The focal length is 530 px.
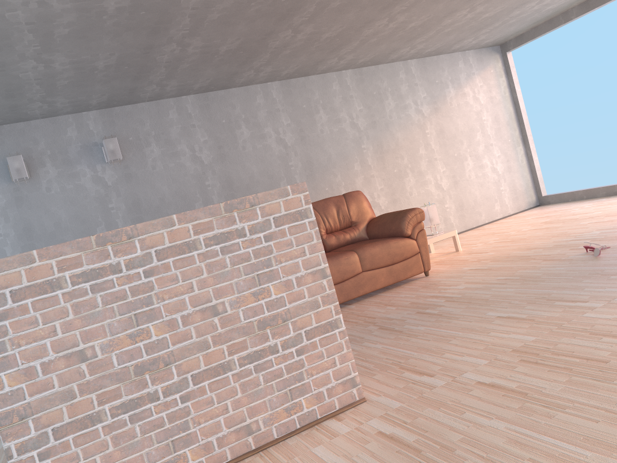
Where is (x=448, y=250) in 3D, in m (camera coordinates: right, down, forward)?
(1.63, 0.22, 6.22)

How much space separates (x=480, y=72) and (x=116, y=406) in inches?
284

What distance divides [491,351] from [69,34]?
3293 mm

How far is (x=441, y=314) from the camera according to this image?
3.60 metres

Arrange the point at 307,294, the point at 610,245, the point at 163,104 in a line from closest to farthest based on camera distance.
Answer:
the point at 307,294 < the point at 610,245 < the point at 163,104

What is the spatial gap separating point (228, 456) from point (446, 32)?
562 centimetres

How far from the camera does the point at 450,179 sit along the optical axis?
7398 mm

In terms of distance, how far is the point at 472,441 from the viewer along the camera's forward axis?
1874 mm

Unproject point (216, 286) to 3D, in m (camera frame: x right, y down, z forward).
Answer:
(-0.39, 0.23, 2.23)

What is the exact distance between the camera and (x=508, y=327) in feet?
9.73

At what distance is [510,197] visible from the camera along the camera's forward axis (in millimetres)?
7837

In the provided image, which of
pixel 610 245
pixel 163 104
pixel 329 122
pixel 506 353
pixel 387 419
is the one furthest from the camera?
pixel 329 122

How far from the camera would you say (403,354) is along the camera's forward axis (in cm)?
300

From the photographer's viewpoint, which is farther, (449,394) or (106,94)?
(106,94)

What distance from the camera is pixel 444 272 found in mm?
5014

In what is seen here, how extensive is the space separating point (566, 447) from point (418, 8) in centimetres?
443

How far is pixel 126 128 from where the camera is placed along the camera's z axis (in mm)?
5650

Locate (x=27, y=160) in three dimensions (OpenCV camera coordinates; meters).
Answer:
(-2.76, -0.69, 5.24)

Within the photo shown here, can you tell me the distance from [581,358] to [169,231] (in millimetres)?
1833

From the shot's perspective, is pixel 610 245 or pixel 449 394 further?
pixel 610 245

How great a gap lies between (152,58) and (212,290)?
296cm

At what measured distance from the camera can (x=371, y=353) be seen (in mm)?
3172
